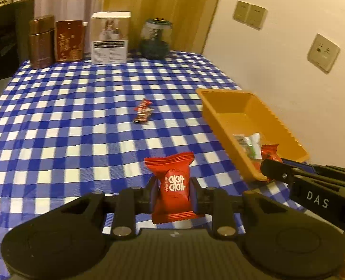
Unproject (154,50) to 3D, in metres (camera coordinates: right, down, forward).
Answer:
(-0.071, -0.354, 0.639)

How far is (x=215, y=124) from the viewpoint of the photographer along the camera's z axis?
1.307 ft

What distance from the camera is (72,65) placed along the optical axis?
0.55 metres

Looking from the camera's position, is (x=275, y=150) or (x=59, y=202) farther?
(x=59, y=202)

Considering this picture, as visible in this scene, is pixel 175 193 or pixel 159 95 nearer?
pixel 175 193

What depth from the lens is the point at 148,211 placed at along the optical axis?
0.10 meters

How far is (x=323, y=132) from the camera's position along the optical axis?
1.196 feet

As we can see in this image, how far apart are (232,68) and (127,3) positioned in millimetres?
515

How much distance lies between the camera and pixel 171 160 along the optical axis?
0.524 ft

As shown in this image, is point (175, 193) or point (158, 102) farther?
point (158, 102)

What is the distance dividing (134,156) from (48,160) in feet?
0.57

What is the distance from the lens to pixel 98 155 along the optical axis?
0.32 meters

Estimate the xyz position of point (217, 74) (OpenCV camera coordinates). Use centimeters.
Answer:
(18.9, -27.3, 69.5)

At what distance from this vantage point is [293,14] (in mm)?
352

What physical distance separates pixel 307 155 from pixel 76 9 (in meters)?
1.72

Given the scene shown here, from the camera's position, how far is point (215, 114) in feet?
1.21

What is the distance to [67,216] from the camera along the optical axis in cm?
6.2

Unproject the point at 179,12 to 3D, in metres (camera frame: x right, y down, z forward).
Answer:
(0.030, -0.568, 0.647)

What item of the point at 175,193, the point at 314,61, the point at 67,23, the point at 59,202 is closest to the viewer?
the point at 175,193

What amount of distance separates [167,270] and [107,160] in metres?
0.30

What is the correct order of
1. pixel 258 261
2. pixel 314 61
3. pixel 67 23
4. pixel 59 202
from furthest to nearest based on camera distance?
pixel 67 23 → pixel 314 61 → pixel 59 202 → pixel 258 261

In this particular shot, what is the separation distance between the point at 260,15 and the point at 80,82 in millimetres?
662

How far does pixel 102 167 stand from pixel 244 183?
11.04 inches
